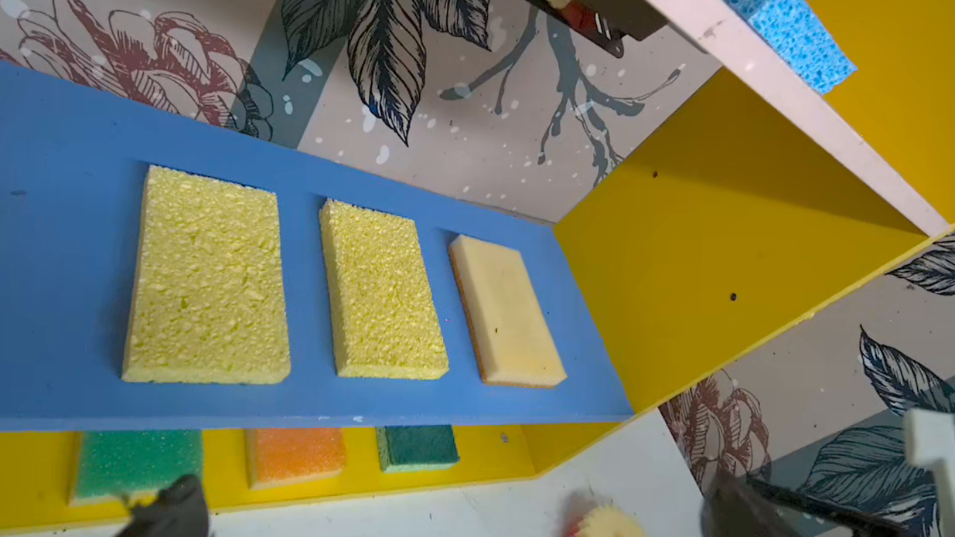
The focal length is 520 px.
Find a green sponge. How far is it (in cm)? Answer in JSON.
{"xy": [133, 464], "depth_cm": 32.0}
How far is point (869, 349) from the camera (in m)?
0.639
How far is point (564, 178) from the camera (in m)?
0.875
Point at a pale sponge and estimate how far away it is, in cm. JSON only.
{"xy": [210, 290], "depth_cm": 27.9}
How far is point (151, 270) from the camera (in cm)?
26.7
